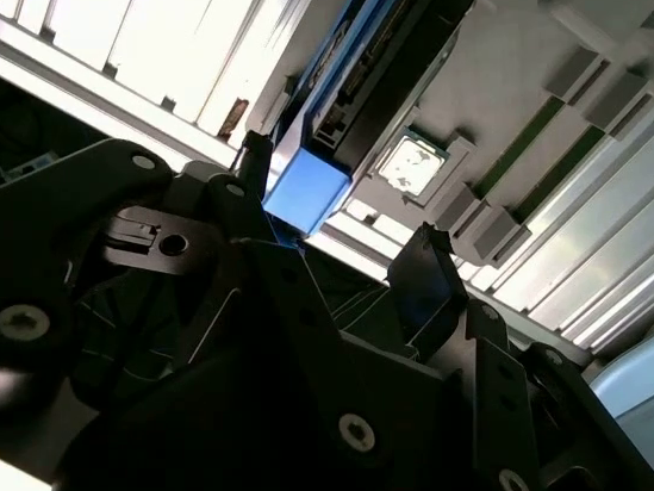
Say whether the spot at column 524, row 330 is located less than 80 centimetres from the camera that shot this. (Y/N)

Y

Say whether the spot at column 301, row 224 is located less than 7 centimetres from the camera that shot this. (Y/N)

N

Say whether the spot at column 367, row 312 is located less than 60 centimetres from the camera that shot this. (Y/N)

N

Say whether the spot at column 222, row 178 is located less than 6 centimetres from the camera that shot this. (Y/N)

N

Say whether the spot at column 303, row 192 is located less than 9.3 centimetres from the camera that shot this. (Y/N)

N

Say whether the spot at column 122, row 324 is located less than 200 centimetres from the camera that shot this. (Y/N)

Y

